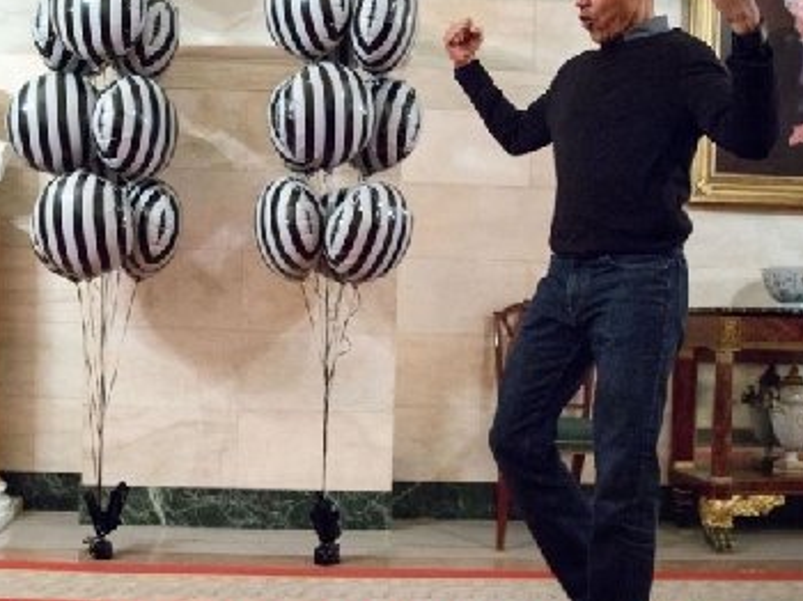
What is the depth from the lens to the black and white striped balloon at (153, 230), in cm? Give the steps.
Edges: (149, 179), (147, 277)
True size across the line of sight: about 30.6 cm
Apparent size = sqrt((149 - 147)^2 + (277 - 179)^2) = 98 px
Focal length: about 1120 px
Depth = focal length * true size / apparent size = 1120 * 30.6 / 98 = 349.7 cm
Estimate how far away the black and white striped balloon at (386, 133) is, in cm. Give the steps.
Edges: (398, 79), (373, 175)
True size across the line of sight: about 30.5 cm
Apparent size = sqrt((398 - 373)^2 + (175 - 79)^2) = 99 px
Depth = focal length * true size / apparent size = 1120 * 30.5 / 99 = 345.1 cm
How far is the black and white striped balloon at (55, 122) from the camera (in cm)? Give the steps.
Edges: (50, 71), (50, 174)
True size across the line of sight: about 30.8 cm
Apparent size = 174 - 71 = 103 px
Depth = focal length * true size / apparent size = 1120 * 30.8 / 103 = 334.9 cm
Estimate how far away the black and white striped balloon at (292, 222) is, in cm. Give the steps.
Edges: (290, 175), (290, 280)
True size across the line of sight: about 31.9 cm
Apparent size = 280 - 175 = 105 px
Depth = focal length * true size / apparent size = 1120 * 31.9 / 105 = 340.3 cm
